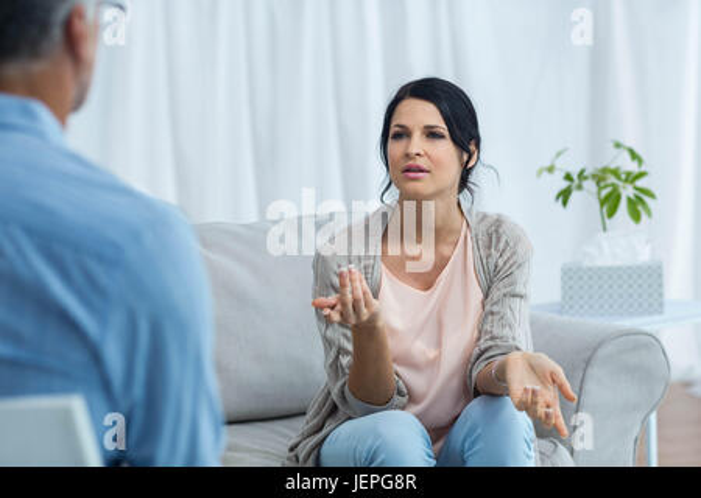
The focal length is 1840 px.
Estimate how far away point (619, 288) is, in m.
4.057
